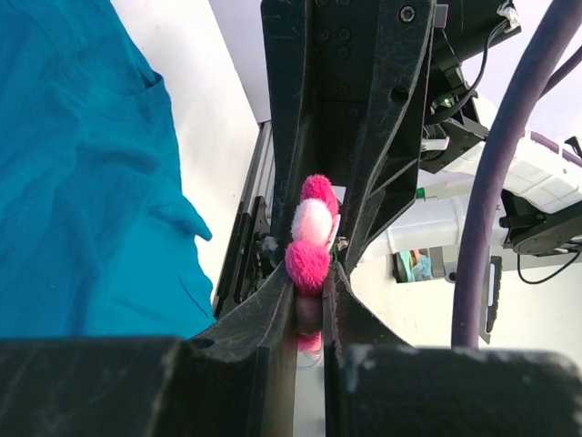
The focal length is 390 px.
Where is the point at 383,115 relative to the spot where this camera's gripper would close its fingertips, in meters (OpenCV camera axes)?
(0.030, -0.062, 0.012)

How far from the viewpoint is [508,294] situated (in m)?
2.422

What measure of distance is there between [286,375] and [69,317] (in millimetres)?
214

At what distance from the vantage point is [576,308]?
2275mm

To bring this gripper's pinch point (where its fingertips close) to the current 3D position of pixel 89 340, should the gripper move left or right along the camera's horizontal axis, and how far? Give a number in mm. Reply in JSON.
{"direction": "left", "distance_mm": 26}

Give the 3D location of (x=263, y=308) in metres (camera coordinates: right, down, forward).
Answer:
(-0.006, 0.022, 0.096)

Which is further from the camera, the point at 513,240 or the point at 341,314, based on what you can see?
the point at 513,240

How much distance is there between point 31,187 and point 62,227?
30 mm

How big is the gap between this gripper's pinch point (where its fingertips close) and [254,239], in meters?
0.409

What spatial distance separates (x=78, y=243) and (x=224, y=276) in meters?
0.229

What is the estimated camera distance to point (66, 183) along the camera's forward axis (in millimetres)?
264

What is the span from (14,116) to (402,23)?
0.219 meters

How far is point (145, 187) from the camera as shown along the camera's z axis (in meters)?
0.326

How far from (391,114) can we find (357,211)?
0.043m

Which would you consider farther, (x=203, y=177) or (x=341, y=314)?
(x=203, y=177)

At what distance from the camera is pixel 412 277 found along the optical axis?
9.374 ft

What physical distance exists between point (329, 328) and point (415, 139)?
0.135 meters

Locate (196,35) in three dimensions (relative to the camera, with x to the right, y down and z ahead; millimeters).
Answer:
(-116, -229, 503)

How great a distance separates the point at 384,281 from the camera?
9.274ft

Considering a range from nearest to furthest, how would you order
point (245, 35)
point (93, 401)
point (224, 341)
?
point (93, 401) → point (224, 341) → point (245, 35)

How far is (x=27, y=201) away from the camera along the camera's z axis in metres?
0.236

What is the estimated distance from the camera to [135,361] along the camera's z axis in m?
0.033

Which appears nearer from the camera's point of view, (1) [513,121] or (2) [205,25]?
(1) [513,121]

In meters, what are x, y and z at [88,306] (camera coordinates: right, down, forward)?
(-0.129, 0.056, 0.262)

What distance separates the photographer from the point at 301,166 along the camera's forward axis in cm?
17.6

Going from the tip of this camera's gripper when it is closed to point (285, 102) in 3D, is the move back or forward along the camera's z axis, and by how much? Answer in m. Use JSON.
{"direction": "forward", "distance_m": 0.026}

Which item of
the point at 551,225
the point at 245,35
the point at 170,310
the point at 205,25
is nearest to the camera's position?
the point at 170,310
